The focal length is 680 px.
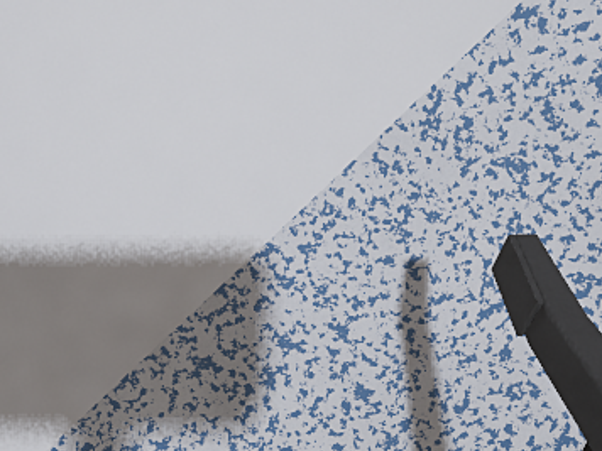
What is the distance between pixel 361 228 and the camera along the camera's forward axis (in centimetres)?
16.7

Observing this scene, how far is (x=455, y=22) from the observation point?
0.157m

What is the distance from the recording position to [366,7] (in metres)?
0.154

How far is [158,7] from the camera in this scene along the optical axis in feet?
0.495

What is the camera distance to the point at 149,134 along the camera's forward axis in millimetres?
157

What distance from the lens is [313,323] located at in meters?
0.171
